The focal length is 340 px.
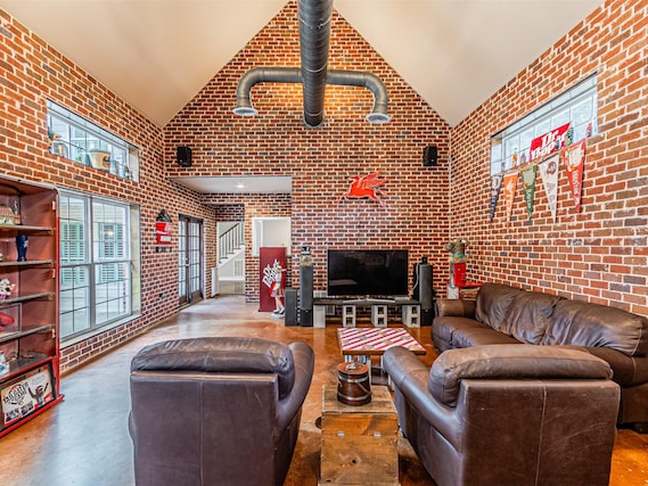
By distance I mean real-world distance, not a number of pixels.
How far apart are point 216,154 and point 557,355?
5490 mm

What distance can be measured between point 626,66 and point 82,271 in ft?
18.5

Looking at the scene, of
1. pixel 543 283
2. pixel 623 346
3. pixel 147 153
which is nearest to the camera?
pixel 623 346

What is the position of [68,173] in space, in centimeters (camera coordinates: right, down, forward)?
(-274, -75, 368)

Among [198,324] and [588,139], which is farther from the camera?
[198,324]

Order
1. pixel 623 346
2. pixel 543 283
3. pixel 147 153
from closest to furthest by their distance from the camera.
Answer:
pixel 623 346, pixel 543 283, pixel 147 153

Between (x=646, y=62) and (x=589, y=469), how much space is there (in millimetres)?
2707

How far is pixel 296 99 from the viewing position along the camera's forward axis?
18.9ft

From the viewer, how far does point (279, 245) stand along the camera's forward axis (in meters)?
8.32

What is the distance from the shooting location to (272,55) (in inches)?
224

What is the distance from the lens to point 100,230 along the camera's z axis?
14.6 feet

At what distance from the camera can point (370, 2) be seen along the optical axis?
4631mm

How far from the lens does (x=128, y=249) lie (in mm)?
5016

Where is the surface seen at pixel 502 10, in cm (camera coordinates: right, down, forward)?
(178, -231, 343)

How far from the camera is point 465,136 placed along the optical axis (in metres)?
5.43

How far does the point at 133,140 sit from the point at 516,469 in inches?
216

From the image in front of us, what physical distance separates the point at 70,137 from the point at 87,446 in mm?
3225

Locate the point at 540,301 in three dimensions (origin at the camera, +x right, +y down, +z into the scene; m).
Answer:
(2.05, 0.55, 3.27)

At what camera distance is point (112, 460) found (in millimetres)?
2159

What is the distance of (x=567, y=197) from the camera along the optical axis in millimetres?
3253

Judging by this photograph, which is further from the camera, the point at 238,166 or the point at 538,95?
the point at 238,166

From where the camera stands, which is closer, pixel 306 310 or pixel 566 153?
pixel 566 153

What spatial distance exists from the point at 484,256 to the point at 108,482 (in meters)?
4.70
